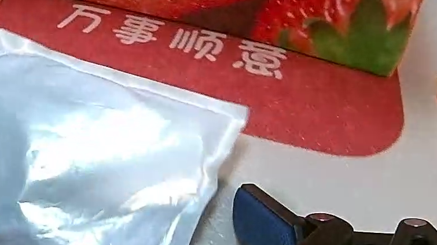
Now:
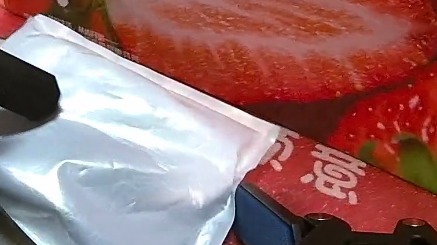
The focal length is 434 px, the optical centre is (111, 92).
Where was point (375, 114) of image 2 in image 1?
[284, 6]
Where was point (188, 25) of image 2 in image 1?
out of view
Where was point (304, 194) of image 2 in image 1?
[237, 75]
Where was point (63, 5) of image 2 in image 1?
out of view
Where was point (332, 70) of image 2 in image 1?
out of view
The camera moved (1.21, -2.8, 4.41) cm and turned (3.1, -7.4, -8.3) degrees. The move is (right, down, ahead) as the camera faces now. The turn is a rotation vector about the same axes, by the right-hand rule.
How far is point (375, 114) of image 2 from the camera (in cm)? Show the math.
Same point in image 1: (284, 6)
Lens distortion: too large to triangulate
Depth by eye: about 15.4 cm
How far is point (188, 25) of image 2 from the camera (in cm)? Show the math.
Same point in image 1: out of view, so can't triangulate
Depth by eye: about 19.4 cm
